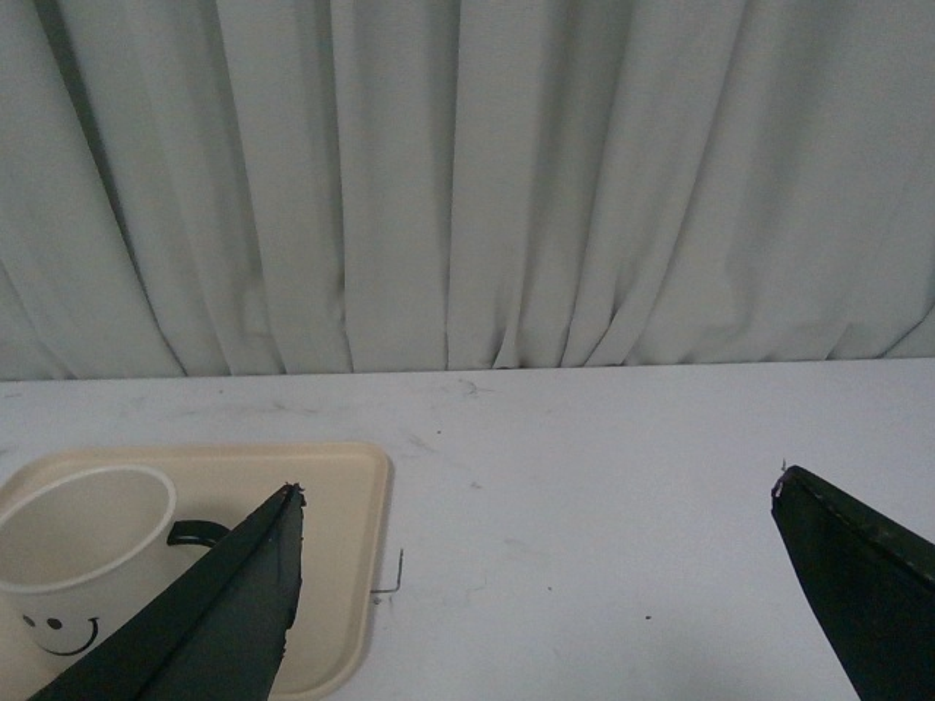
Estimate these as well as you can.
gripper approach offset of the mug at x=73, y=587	110 mm
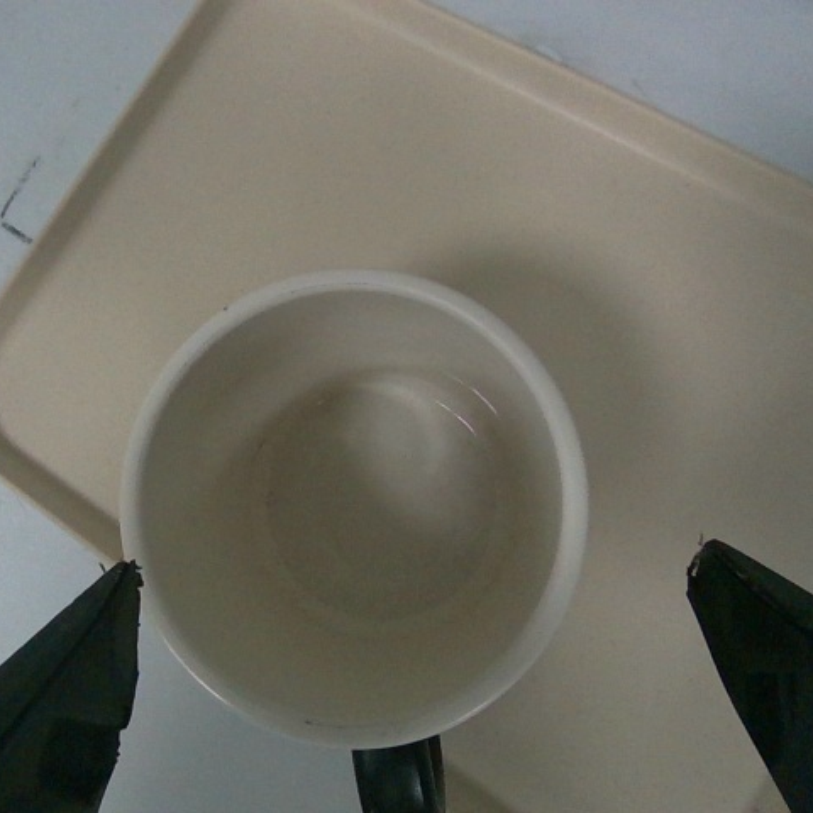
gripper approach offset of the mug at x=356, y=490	99 mm
